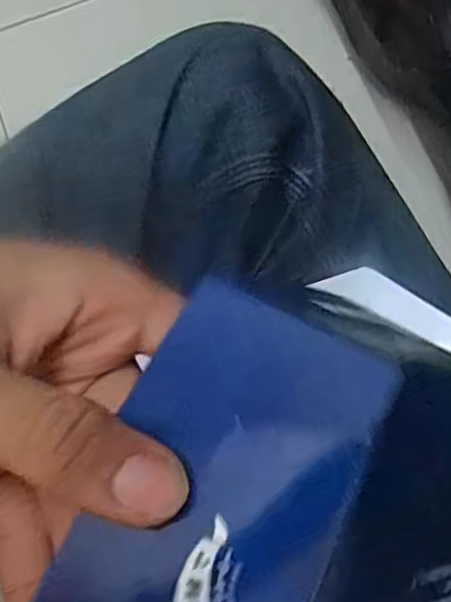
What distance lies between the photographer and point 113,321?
6.60 inches

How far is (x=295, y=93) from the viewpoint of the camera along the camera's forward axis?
1.202 feet

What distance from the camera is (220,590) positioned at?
135 mm

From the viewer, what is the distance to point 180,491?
142 millimetres

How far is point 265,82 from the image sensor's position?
1.176ft

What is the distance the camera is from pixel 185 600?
0.137 m

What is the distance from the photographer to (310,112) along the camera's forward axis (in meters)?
0.371

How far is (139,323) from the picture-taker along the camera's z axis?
17.0cm

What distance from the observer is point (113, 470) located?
0.459ft
